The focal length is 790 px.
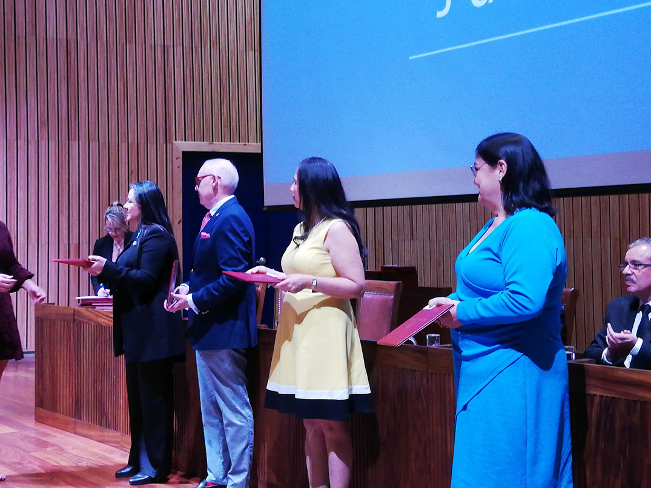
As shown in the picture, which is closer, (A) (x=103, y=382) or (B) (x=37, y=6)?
(A) (x=103, y=382)

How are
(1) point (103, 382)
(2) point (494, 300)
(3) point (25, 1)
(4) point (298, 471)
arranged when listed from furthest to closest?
(3) point (25, 1) → (1) point (103, 382) → (4) point (298, 471) → (2) point (494, 300)

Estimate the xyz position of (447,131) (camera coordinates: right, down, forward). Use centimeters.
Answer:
(66, -61, 428)

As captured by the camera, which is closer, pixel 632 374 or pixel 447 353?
pixel 632 374

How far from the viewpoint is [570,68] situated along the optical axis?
370cm

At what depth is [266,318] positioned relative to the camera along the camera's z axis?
817cm

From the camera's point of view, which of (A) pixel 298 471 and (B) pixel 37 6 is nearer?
(A) pixel 298 471

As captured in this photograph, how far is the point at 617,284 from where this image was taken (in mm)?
6072

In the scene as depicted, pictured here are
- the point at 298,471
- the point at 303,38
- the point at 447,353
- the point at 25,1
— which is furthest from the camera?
the point at 25,1

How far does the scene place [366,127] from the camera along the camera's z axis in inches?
185

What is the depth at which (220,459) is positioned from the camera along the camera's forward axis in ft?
10.3

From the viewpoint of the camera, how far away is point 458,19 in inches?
163

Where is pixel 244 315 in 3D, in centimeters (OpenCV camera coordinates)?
(-31, 27, 302)

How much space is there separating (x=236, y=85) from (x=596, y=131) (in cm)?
555

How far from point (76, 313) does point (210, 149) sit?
4282 millimetres

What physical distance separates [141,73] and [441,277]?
12.3 feet

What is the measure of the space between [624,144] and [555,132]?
0.36 metres

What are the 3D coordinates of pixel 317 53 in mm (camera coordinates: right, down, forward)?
(-50, -1194, 4953)

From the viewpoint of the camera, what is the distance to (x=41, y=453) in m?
3.93

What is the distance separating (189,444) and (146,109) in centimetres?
536

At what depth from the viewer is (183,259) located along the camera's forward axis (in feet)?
26.5

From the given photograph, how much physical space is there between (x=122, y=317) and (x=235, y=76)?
561cm

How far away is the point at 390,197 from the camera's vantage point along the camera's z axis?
180 inches
